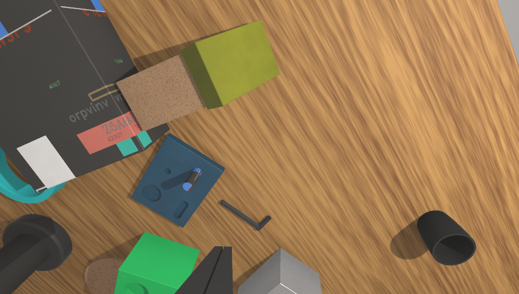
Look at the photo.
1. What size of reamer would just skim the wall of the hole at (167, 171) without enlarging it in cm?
0.8
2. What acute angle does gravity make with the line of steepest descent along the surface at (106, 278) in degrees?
90
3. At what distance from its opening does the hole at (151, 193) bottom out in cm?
0.5
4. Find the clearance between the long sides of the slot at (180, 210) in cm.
1.0
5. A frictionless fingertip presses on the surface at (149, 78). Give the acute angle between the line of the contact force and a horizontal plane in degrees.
90
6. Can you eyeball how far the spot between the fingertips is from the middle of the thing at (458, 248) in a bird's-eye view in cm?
25.0
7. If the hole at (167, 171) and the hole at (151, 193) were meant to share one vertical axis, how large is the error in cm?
4.1
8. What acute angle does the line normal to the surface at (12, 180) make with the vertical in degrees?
90
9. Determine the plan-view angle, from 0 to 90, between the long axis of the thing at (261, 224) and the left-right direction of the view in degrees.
38
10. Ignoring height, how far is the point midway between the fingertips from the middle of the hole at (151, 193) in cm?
15.6
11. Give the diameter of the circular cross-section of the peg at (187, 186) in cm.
1.1
